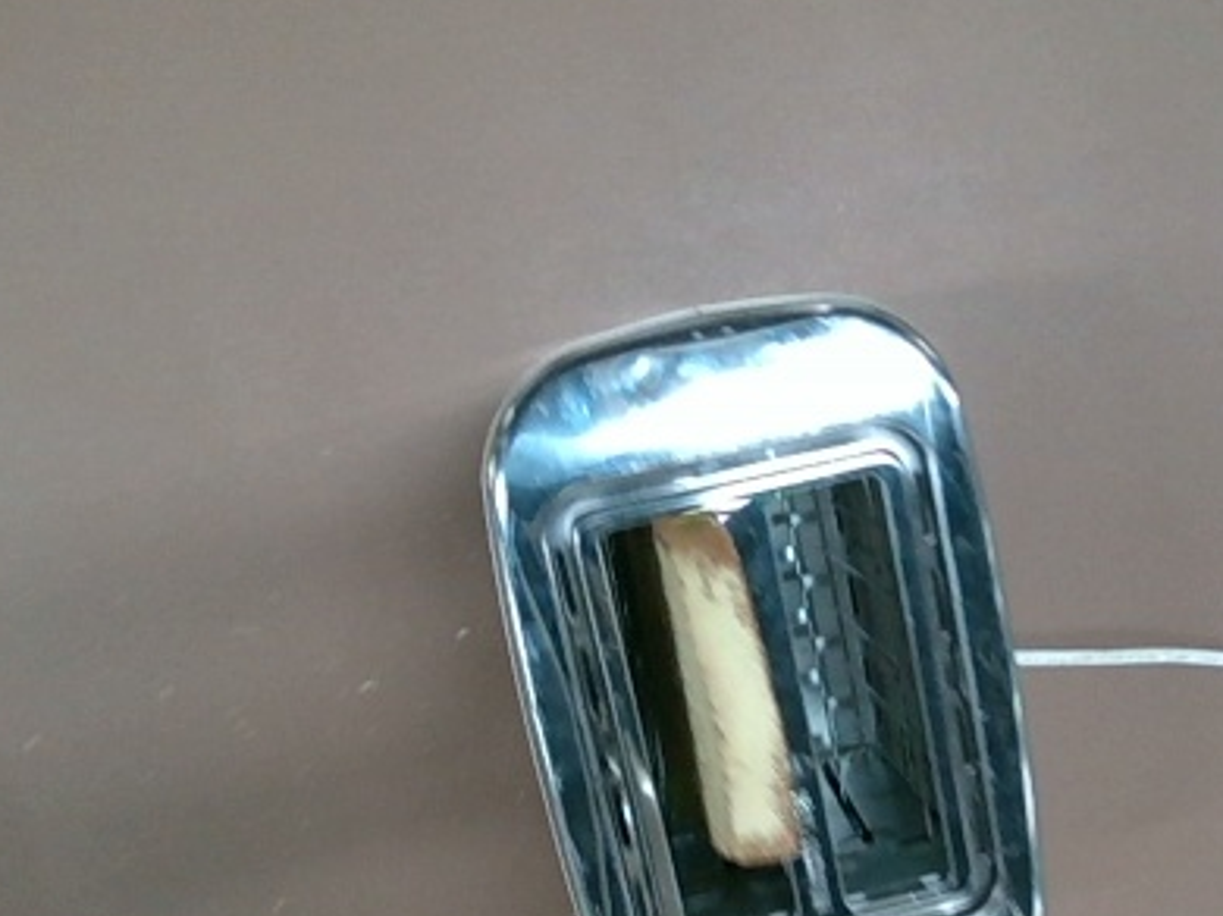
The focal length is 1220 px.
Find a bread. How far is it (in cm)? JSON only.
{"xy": [722, 691], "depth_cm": 37.4}
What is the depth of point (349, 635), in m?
0.535
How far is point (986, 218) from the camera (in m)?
0.545
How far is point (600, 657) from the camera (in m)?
0.369
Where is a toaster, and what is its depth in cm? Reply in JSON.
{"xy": [754, 399], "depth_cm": 36.3}
